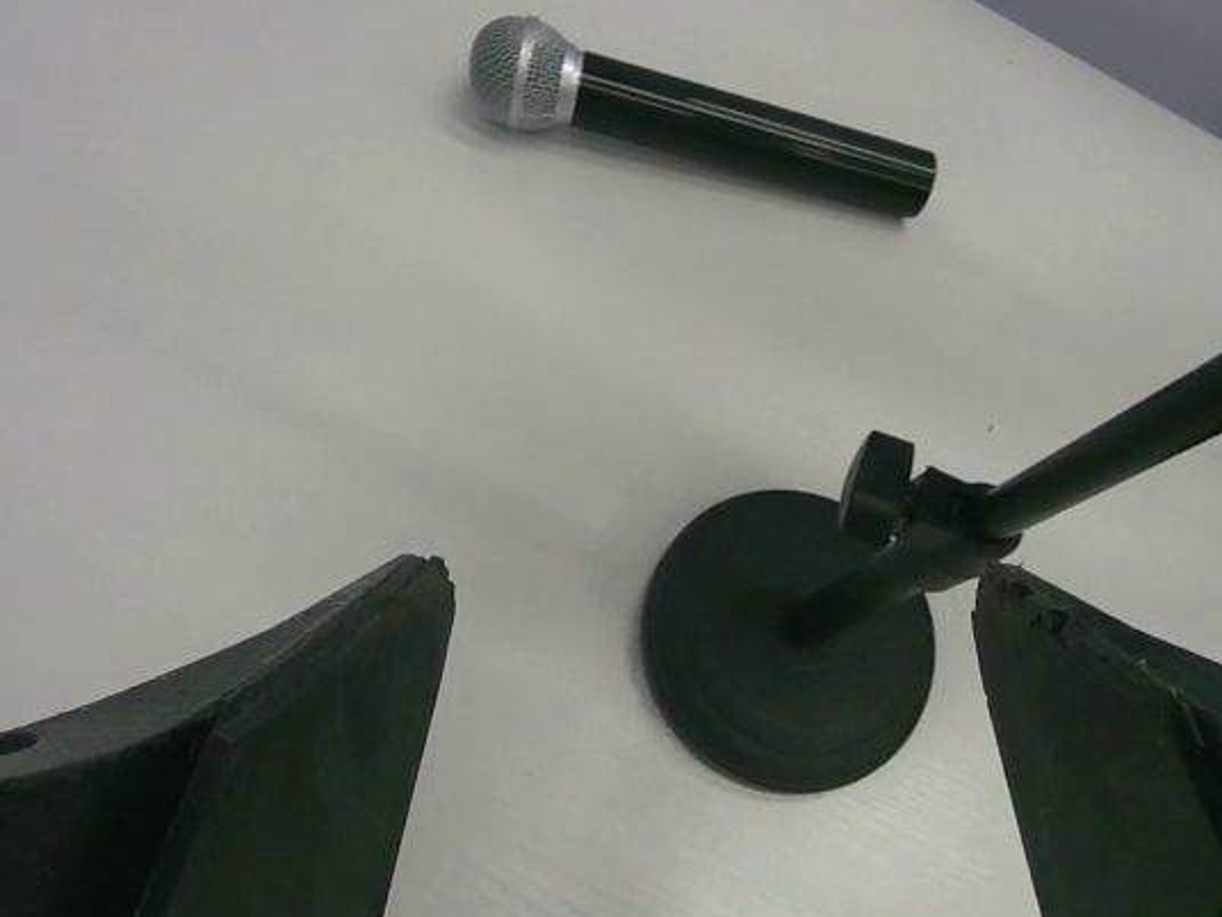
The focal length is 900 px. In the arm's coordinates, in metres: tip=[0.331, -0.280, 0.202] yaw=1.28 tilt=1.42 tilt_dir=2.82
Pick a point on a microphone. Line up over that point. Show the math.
Microphone: pixel (539, 83)
Where the gripper would land: (596, 796)
Offset right in the picture ~ -0.052 m
Offset up in the picture ~ 0.297 m
Picture right, in the arm's axes = (cos(yaw), sin(yaw)) = (cos(1.28), sin(1.28)) = (0.287, 0.958)
Picture up, in the arm's axes = (-sin(yaw), cos(yaw)) = (-0.958, 0.287)
Move = offset right * picture right + offset up * picture up = -0.052 * (0.287, 0.958) + 0.297 * (-0.958, 0.287) = (-0.299, 0.035) m
Target = tip + move = (0.331, -0.280) + (-0.299, 0.035) = (0.032, -0.245) m
Distance to move = sqrt((-0.299)**2 + 0.035**2) = 0.301 m
Lined up to begin with (within 0.02 m)? 0.301 >= 0.02, so no
